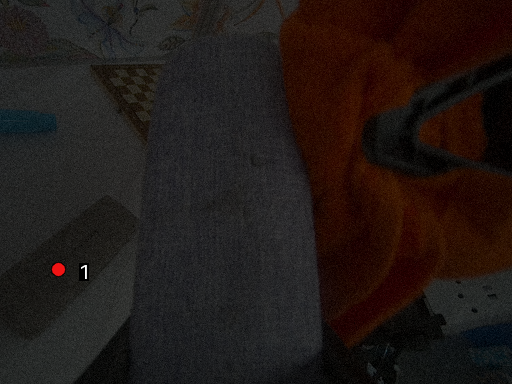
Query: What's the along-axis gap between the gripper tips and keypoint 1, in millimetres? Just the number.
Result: 128
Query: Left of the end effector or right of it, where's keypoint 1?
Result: left
